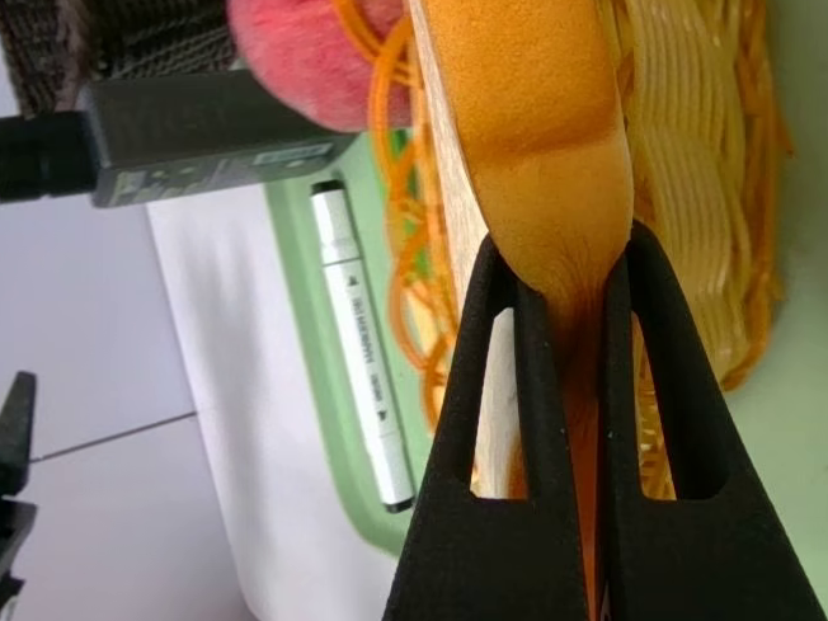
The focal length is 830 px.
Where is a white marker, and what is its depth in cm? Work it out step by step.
Location: (343, 255)
Edges: (323, 183), (400, 511)
Size in the image = √((400 - 323)² + (511 - 183)²) = 337 px
Physical size ≈ 15.0 cm
Depth = focal length · physical size / size in the image = 830 · 15.0 / 337 = 36.9 cm
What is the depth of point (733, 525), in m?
0.078
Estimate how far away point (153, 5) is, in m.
0.344
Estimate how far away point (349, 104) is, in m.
0.223
